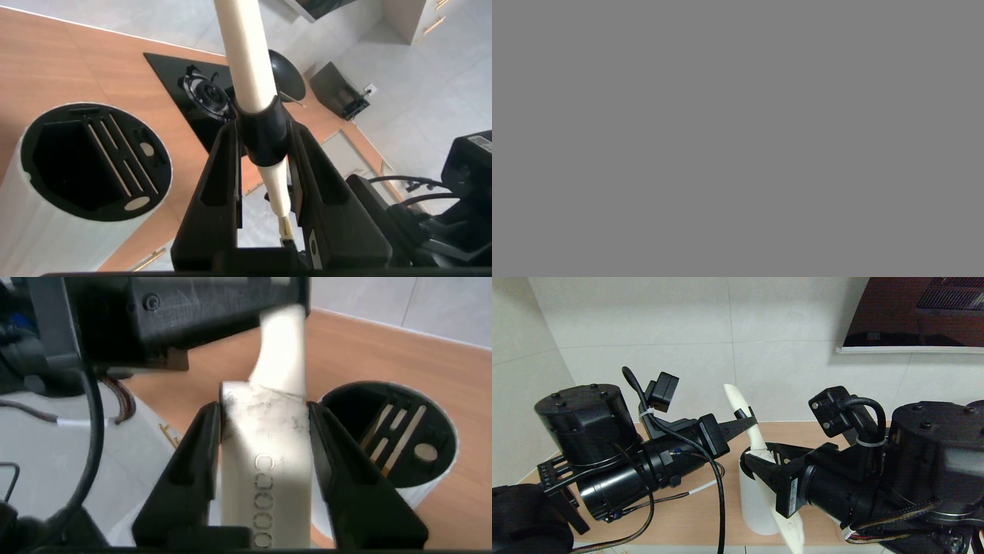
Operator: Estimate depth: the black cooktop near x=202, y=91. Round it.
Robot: Approximately 72 centimetres
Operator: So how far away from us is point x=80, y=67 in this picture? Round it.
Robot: Approximately 56 centimetres
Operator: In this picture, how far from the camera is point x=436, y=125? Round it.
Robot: Approximately 170 centimetres
